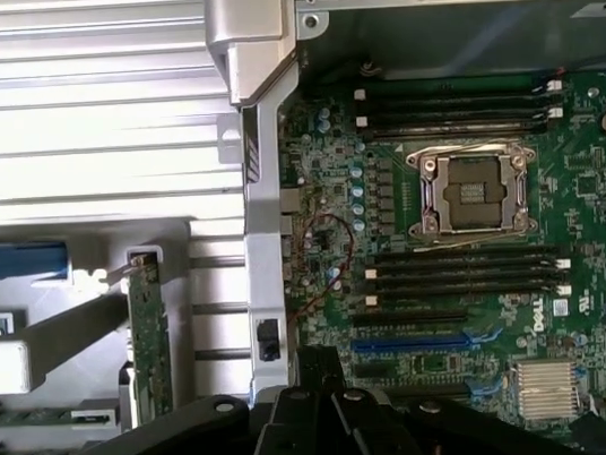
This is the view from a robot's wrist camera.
Which of the two, the surface at (x=334, y=170) or the surface at (x=451, y=19), is further from the camera?
Answer:
the surface at (x=334, y=170)
What distance is the ram seen at (x=29, y=414) from the camera at? Answer in mm.
Answer:
351 millimeters
Compared with the processor socket seen at (x=473, y=190), is the surface at (x=228, y=34) closer to the camera?
Answer:
yes
The surface at (x=578, y=10) is how far from the camera? Answer in mm.
Answer:
235 millimeters
Is the separation between the surface at (x=198, y=260) and the camera under 300 millimeters?
Answer:
no
